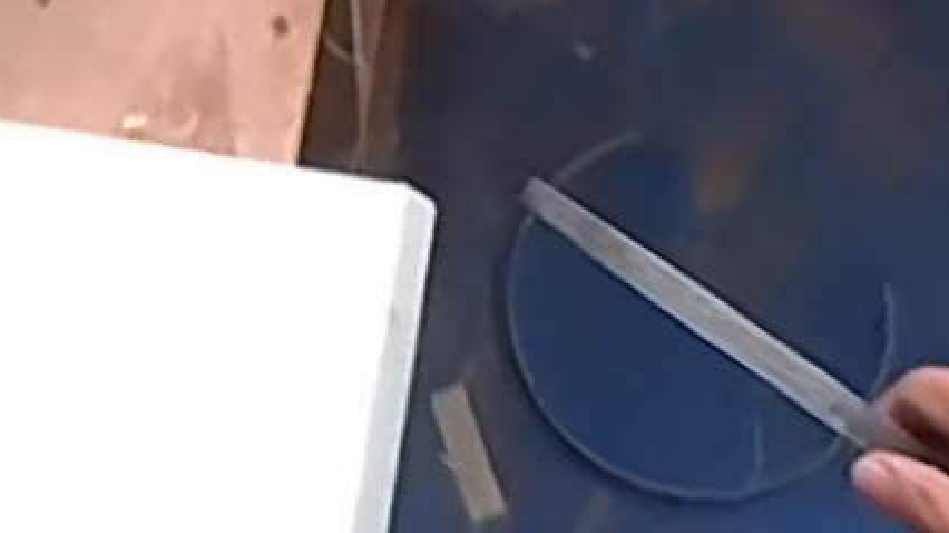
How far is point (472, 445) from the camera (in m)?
1.357
